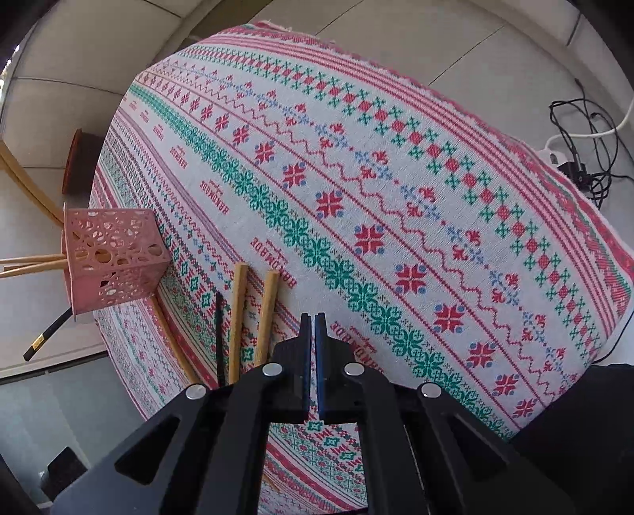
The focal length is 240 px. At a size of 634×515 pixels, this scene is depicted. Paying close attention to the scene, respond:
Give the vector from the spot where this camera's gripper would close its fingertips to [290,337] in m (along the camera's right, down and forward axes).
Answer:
(-0.015, 0.010, 0.018)

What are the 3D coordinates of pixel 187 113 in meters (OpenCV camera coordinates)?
(-0.120, -0.141, 0.178)

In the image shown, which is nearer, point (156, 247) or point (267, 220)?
point (267, 220)

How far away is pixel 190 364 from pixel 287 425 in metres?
0.112

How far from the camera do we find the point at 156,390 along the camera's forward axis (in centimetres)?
25.5

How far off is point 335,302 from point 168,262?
0.157 meters

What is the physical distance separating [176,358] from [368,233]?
22.4 centimetres

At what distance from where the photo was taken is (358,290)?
0.125 metres

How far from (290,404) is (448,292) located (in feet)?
0.286

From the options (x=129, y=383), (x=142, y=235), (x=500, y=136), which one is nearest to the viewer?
(x=500, y=136)

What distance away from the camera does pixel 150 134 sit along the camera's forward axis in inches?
8.36

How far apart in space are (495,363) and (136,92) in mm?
507

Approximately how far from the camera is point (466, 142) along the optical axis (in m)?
0.092

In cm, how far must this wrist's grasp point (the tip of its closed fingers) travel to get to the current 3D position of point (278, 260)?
4.6

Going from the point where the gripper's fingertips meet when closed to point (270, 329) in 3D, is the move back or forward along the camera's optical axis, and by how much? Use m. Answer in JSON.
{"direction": "forward", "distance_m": 0.021}

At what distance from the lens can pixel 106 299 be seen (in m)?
0.161

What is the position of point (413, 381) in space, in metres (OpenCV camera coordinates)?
(0.055, 0.066, 0.115)

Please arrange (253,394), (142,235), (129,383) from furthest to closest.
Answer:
(129,383) → (142,235) → (253,394)

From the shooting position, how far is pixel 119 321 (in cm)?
29.1

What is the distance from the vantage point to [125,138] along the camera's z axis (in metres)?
0.242

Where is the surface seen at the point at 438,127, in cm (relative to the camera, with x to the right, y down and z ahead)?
(6.3, -6.8, 9.7)

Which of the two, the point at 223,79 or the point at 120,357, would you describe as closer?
the point at 223,79

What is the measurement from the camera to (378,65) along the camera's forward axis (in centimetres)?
10.9

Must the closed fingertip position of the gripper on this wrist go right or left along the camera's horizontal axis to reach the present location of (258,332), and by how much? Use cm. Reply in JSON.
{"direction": "left", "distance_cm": 3.6}

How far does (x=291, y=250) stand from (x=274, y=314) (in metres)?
0.043

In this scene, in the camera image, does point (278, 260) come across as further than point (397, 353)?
Yes

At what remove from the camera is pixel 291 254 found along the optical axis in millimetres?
140
